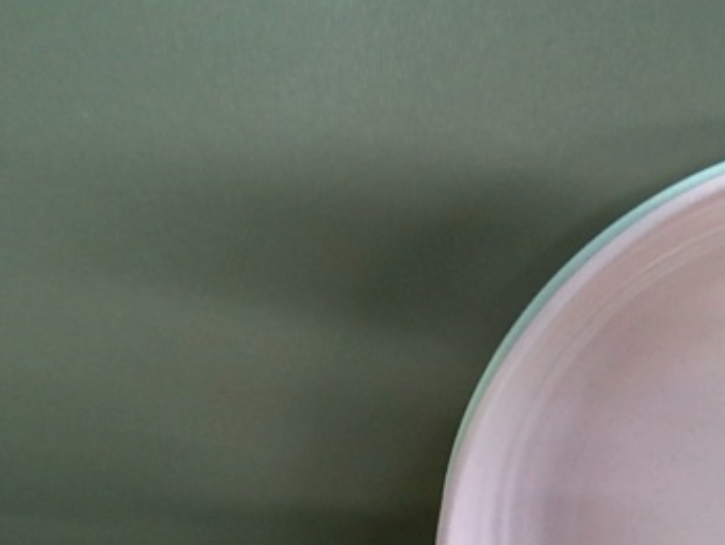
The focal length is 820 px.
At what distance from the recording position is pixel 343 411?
0.209 meters

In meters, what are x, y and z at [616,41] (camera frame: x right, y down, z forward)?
(0.059, -0.054, 0.188)

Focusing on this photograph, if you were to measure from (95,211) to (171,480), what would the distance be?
0.232 ft

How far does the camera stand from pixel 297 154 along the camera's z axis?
0.196 m

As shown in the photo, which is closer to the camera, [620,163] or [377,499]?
[620,163]

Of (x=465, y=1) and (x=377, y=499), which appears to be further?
(x=377, y=499)

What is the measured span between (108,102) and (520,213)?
0.098 meters

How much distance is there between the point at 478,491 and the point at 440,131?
0.087 meters

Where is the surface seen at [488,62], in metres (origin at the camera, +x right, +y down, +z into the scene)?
(0.030, -0.048, 0.190)

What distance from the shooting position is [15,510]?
0.218 m

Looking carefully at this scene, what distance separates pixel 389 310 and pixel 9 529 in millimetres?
116

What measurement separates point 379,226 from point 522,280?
0.124 feet

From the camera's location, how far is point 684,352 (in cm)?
19.6

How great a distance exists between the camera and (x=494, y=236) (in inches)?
7.81

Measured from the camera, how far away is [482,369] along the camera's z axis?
0.672 feet

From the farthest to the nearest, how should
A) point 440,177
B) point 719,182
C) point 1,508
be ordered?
point 1,508 → point 440,177 → point 719,182

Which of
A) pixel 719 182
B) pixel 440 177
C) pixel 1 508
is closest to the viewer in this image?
pixel 719 182

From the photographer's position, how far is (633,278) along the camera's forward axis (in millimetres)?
186

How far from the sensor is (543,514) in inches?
8.01

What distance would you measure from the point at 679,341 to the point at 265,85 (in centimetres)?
11.7

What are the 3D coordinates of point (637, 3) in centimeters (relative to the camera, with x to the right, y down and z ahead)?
(6.3, -6.2, 18.6)

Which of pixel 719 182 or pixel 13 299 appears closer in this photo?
pixel 719 182

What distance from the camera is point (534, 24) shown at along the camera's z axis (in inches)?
7.40
